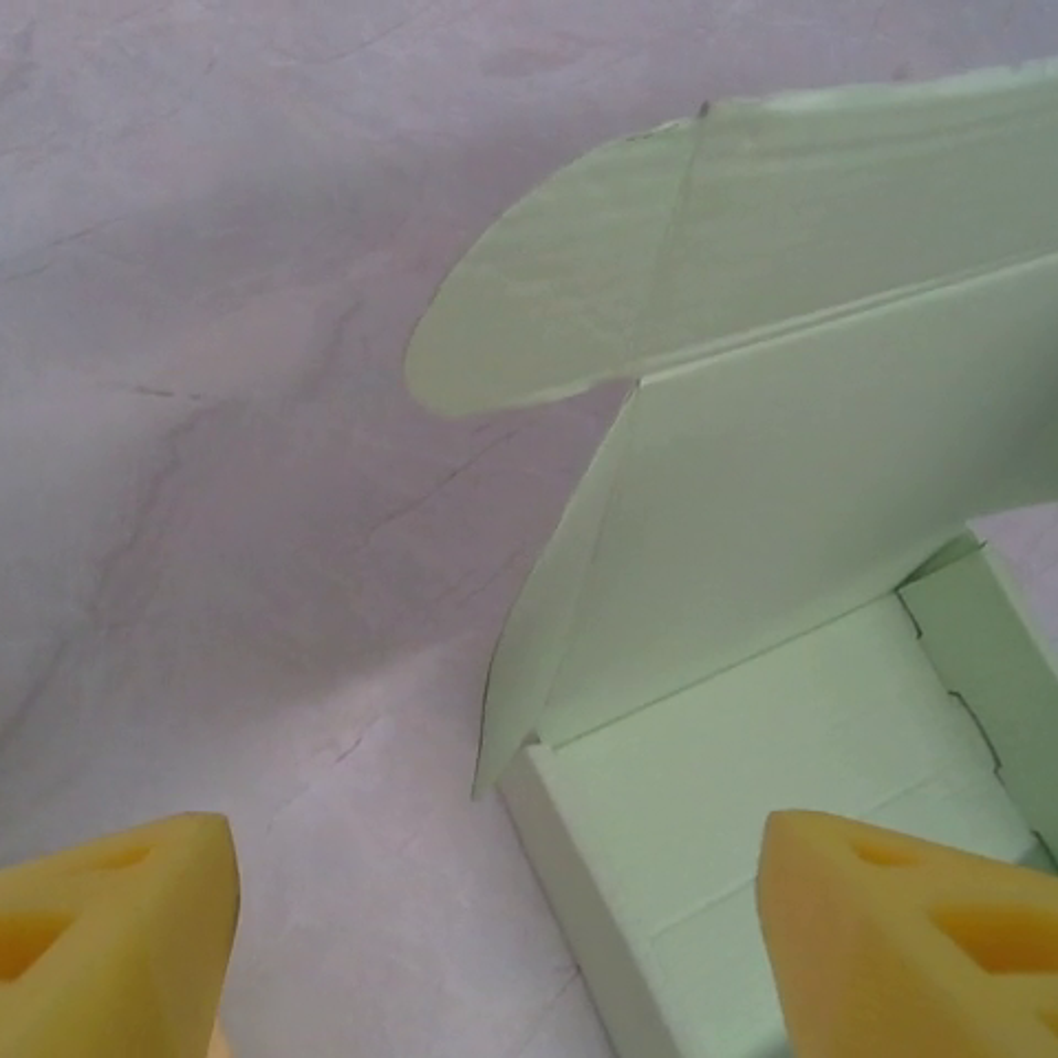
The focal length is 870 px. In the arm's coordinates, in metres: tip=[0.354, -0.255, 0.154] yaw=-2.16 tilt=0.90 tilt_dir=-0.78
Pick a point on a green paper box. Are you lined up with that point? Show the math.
Green paper box: pixel (907, 309)
Where the gripper would land if lowered vertically: (366, 894)
Offset right in the image ≈ 0.065 m
Offset up in the image ≈ 0.081 m
Image right, in the arm's axes = (cos(yaw), sin(yaw)) = (cos(-2.16), sin(-2.16)) = (-0.556, -0.831)
Image up, in the arm's axes = (-sin(yaw), cos(yaw)) = (0.831, -0.556)
Move = offset right × image right + offset up × image up = 0.065 × (-0.556, -0.831) + 0.081 × (0.831, -0.556) = (0.031, -0.099) m
Goal = tip + move = (0.354, -0.255) + (0.031, -0.099) = (0.385, -0.354) m
Distance to move = √(0.031² + (-0.099)²) = 0.104 m
Lined up (within 0.02 m)? 0.104 ≥ 0.02, so no
